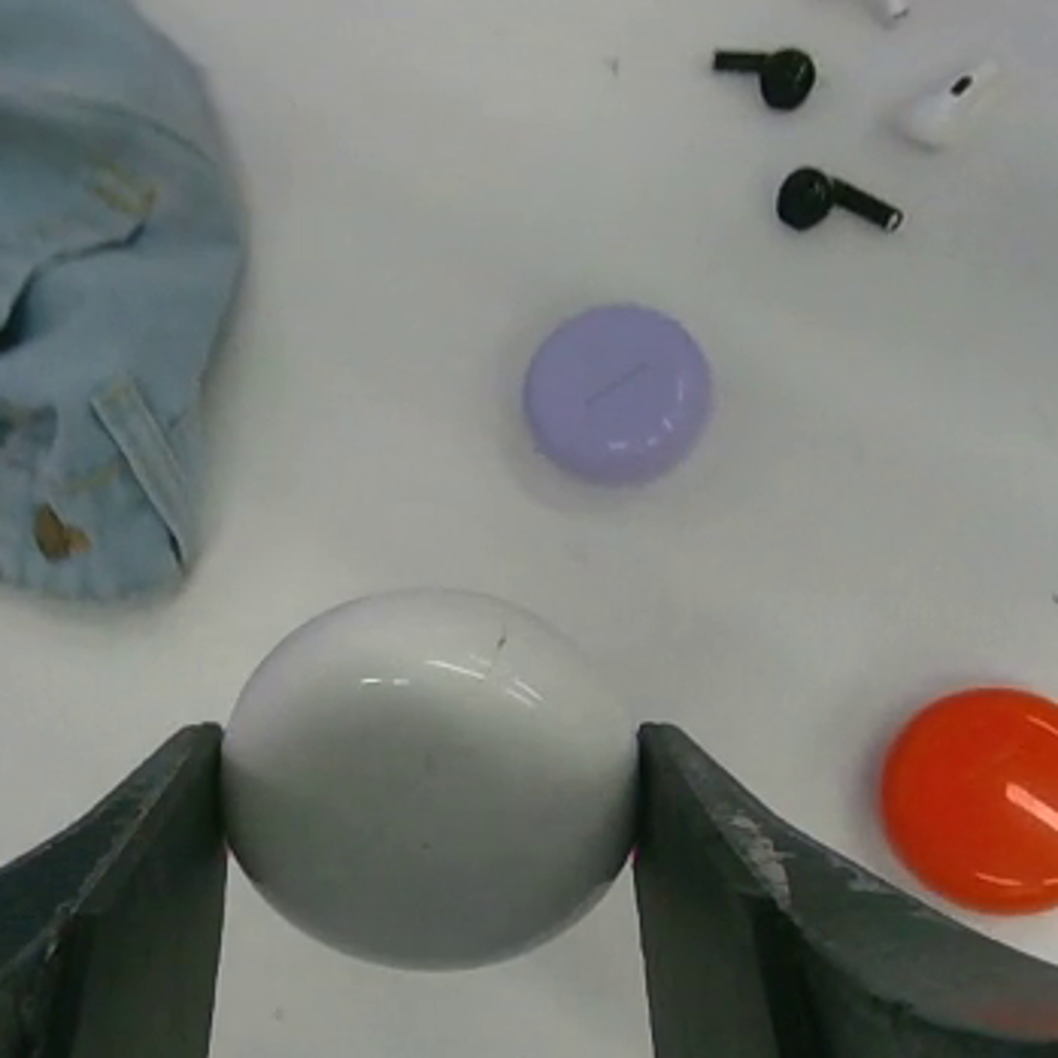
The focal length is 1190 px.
11 cm: is the lilac disc at (613, 392) wider than that? Write 1 for yes and 0 for no.
0
Jaw opening for the white round charging case at (428, 777)?
I'd estimate 4.7 cm.
Do you think the red disc at (1004, 798) or the white round charging case at (428, 777) is closer to the camera?
The white round charging case, it seems.
